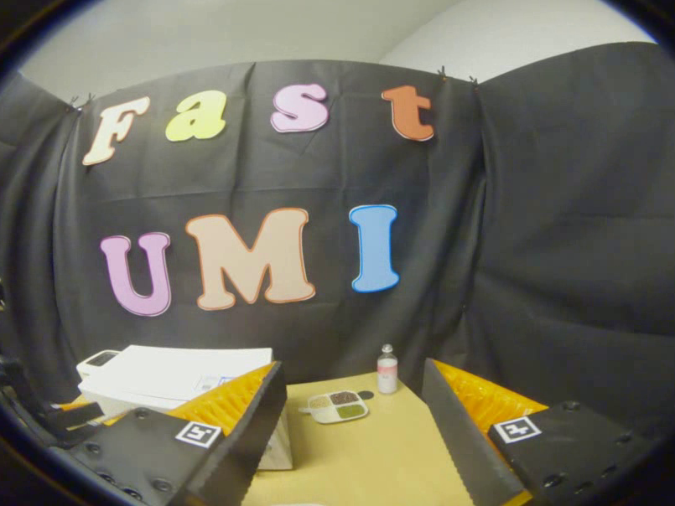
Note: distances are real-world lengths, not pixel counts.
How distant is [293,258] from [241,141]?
45.0cm

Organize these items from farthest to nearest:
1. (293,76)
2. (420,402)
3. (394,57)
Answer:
(394,57) > (293,76) > (420,402)

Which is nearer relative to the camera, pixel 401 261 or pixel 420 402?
pixel 420 402

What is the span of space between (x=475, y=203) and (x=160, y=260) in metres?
1.080

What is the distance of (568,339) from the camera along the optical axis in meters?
0.506

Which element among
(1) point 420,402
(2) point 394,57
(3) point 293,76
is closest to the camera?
(1) point 420,402

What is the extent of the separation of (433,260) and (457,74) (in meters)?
1.101

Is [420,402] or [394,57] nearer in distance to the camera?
[420,402]

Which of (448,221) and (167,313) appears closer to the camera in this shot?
(167,313)

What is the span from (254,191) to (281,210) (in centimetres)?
10.7

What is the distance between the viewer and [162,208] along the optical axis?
0.688m

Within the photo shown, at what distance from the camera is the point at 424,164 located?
2.800 feet

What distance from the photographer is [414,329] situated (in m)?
0.895

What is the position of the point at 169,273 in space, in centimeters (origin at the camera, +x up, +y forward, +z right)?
(-7.1, 70.1, -51.2)

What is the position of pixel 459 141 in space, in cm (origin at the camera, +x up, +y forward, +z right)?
(47.1, 84.5, 44.7)

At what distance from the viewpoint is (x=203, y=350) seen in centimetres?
57.8

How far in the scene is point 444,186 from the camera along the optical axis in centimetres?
84.9

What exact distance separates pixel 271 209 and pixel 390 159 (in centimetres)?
42.7

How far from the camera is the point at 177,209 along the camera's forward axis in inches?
27.49

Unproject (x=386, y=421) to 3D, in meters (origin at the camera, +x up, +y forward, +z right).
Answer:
(-0.511, 0.573, 0.124)

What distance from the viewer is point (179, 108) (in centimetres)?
67.7

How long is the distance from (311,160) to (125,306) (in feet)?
2.710

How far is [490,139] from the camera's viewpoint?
828 mm
